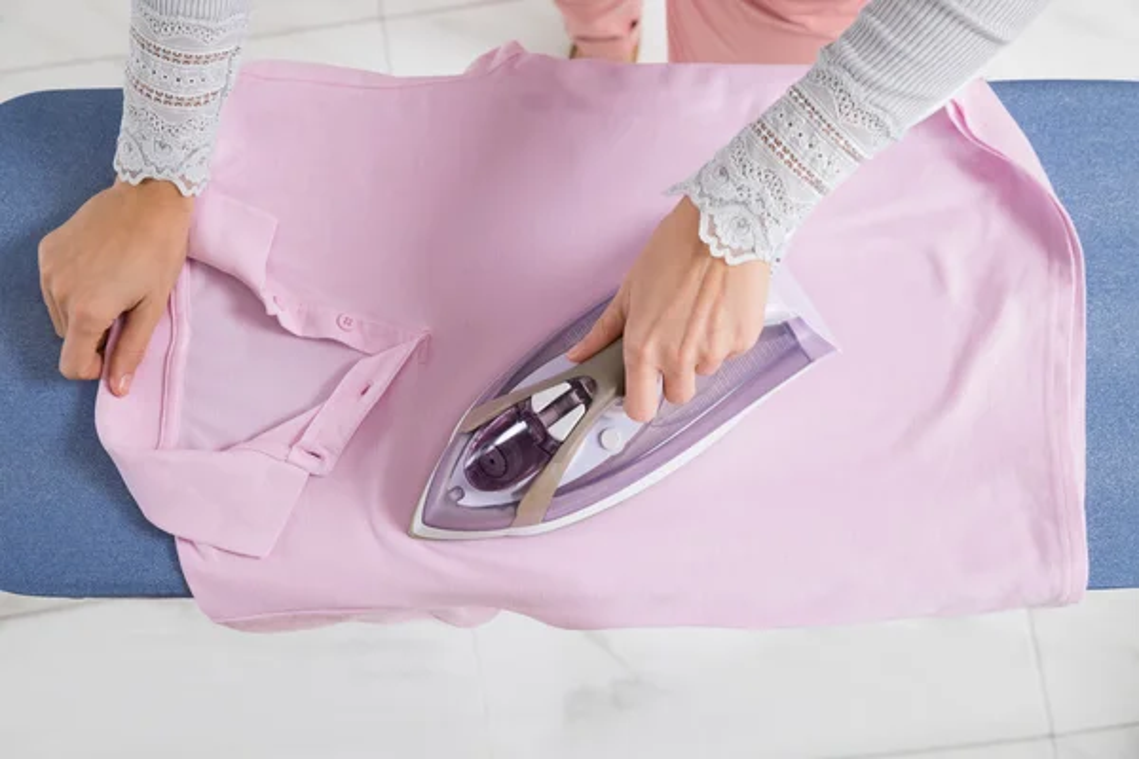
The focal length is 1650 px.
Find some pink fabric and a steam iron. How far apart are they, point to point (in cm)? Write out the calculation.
Pink fabric: pixel (522, 260), depth ≈ 108.1 cm
Steam iron: pixel (589, 431), depth ≈ 100.7 cm
Offset across the image ≈ 11.7 cm
Depth offset = 108.1 − 100.7 = 7.4 cm
Straight-line distance = √(offset across the image² + depth offset²) = √(11.7² + 7.4²) = 13.8 cm
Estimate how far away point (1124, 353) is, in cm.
112.5
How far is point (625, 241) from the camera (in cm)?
108.2
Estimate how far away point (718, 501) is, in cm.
106.4
